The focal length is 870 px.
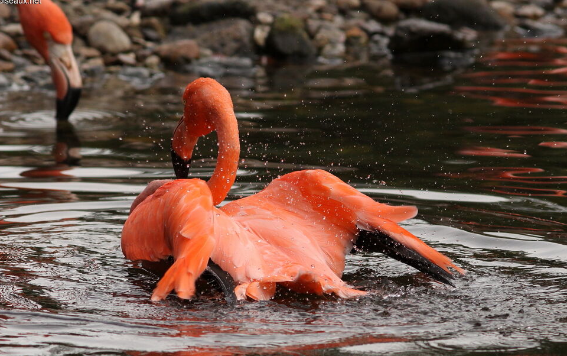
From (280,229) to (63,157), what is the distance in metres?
3.70

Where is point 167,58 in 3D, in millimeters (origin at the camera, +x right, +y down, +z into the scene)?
(-1738, -1791, 12991)

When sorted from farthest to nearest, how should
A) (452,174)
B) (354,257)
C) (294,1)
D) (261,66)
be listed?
(294,1), (261,66), (452,174), (354,257)

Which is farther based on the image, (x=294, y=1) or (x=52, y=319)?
(x=294, y=1)

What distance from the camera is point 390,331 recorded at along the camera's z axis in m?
3.35

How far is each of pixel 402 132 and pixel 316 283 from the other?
4330 millimetres

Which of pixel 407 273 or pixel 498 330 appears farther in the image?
pixel 407 273

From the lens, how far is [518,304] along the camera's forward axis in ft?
12.0

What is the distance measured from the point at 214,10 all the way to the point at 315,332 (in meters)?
11.6

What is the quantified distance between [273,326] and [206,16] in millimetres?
11419

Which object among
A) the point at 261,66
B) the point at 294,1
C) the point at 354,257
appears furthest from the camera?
the point at 294,1

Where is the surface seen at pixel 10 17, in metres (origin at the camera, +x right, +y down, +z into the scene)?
(-4.10, -2.41, 13.02)

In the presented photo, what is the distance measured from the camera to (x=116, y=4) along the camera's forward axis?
45.9 ft

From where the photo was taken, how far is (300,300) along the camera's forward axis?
3832mm

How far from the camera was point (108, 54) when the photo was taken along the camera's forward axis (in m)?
12.9

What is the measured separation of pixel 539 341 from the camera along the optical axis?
324 cm

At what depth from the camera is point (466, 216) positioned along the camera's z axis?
5.24 metres

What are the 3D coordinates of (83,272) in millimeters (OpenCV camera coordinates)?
(-997, 473, 4327)

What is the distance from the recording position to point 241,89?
35.9ft

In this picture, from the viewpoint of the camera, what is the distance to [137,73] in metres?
12.4

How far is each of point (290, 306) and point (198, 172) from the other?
291cm

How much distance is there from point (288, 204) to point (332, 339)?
1.29 m

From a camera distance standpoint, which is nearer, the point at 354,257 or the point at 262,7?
the point at 354,257
